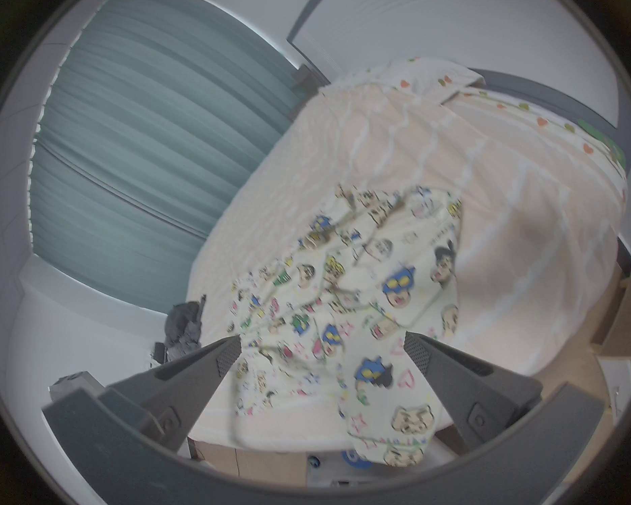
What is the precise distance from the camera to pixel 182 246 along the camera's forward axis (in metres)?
1.572

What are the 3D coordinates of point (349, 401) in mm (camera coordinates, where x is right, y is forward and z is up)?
(47, 194, -206)

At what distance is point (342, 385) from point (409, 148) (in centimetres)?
39.4

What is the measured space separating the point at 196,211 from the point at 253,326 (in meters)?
1.521

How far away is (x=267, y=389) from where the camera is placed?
29.9 cm

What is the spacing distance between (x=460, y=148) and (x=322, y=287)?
321 millimetres

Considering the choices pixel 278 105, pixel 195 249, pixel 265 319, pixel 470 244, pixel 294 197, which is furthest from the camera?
pixel 195 249

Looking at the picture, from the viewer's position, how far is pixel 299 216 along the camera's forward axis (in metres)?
0.469

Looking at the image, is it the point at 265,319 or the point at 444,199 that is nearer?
the point at 444,199

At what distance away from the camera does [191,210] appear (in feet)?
4.646

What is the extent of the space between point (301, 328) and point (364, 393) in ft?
0.524

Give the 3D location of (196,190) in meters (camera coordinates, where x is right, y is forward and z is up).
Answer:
(-1.065, 1.333, 0.549)

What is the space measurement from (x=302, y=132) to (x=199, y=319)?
3.348 feet

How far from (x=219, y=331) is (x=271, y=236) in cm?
40.8

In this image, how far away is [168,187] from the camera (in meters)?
1.204

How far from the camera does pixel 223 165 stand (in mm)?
1299

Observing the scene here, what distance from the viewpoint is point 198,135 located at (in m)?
1.065

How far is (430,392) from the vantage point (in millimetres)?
133

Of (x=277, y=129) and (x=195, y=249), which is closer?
(x=277, y=129)

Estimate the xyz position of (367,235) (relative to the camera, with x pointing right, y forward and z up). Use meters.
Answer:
(0.085, 0.281, 0.027)

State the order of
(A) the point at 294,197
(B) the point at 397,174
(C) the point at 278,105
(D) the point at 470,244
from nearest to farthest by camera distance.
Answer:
(D) the point at 470,244 < (B) the point at 397,174 < (A) the point at 294,197 < (C) the point at 278,105

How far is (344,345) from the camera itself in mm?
237
